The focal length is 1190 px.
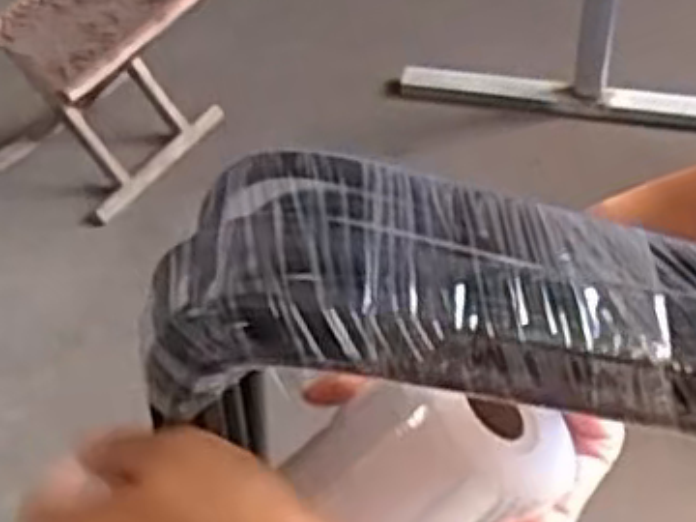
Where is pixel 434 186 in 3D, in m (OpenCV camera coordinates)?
(0.028, -0.024, 0.378)

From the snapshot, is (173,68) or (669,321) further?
(173,68)

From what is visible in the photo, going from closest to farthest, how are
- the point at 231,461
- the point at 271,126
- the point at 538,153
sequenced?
the point at 231,461, the point at 538,153, the point at 271,126

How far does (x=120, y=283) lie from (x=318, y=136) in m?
0.523

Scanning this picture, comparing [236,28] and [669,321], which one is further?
[236,28]

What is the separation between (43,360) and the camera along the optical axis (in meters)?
1.525

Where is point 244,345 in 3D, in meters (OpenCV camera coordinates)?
(-0.030, 0.024, 0.352)

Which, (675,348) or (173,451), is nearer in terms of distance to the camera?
(675,348)

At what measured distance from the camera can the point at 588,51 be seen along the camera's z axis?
199.8 cm

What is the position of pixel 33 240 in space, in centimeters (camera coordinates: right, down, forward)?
(-45.5, -3.2, 175.1)

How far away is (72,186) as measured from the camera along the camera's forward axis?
6.055 ft

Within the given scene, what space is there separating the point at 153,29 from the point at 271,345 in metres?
1.468

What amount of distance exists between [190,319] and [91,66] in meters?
1.401

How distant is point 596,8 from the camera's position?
6.590 feet

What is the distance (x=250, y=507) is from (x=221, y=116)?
1661 mm

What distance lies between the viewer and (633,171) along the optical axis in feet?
6.115

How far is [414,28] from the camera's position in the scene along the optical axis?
222.6 centimetres

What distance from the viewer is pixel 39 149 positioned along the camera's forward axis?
189.3cm

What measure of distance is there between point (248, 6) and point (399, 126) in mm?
460

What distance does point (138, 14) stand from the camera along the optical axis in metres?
1.786

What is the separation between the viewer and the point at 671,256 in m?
0.346

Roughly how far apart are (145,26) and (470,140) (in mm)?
547

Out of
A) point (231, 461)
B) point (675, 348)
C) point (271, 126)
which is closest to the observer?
point (675, 348)
